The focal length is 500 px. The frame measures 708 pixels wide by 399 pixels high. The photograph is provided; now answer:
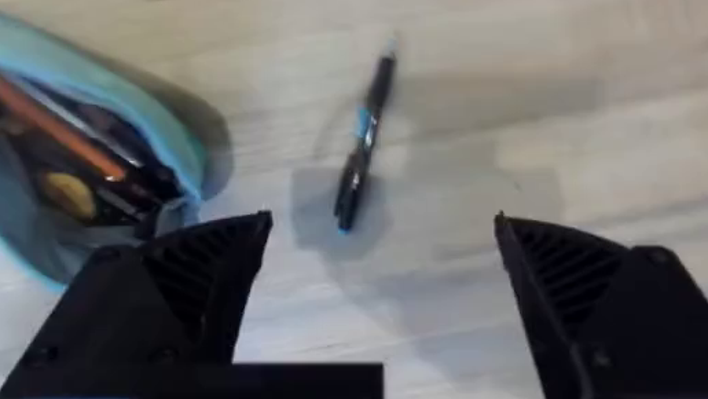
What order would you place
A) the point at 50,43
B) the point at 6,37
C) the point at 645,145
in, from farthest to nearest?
1. the point at 645,145
2. the point at 50,43
3. the point at 6,37

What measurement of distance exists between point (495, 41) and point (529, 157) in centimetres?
8.7

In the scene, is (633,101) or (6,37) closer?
(6,37)

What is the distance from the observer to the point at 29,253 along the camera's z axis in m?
0.289

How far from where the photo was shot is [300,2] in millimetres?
355

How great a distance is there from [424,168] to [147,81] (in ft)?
0.682

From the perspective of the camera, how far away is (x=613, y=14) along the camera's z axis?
0.345m

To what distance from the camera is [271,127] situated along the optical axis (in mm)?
364

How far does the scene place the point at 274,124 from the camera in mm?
364

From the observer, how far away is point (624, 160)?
1.163ft

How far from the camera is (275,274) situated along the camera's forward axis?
374 millimetres

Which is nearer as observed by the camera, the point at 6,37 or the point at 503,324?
the point at 6,37

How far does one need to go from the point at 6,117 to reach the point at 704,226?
48.6 cm

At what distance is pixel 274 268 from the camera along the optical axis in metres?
0.374

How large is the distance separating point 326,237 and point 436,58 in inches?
5.97

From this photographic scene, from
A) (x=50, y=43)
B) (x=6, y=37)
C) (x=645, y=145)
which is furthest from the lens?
(x=645, y=145)

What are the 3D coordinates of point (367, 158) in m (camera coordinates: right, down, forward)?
(0.010, -0.029, 0.357)

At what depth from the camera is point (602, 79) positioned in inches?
13.77

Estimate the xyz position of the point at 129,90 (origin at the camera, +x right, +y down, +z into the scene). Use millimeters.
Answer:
(-135, -66, 307)

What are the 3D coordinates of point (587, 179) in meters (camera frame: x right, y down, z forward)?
(0.169, -0.014, 0.357)

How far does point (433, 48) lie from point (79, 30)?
0.253 metres

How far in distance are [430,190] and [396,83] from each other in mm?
81
